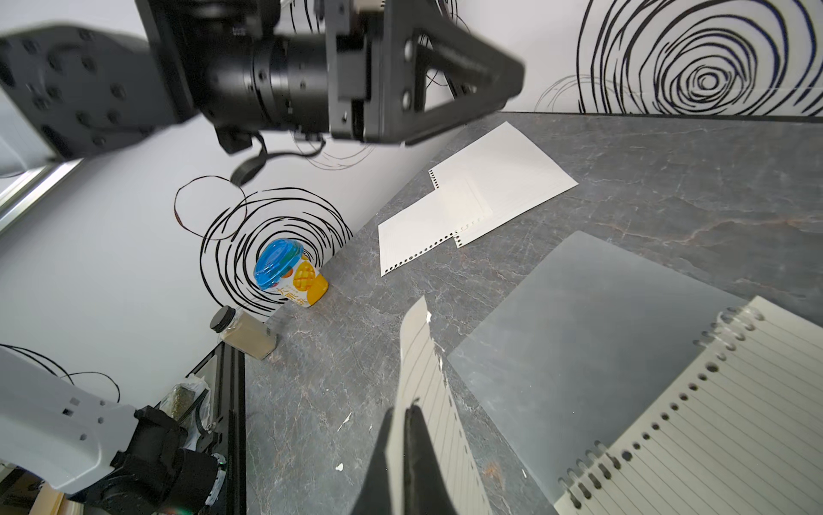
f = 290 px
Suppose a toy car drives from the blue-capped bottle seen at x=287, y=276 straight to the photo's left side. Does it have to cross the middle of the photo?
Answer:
no
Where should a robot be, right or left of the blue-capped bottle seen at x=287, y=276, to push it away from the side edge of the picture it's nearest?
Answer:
left
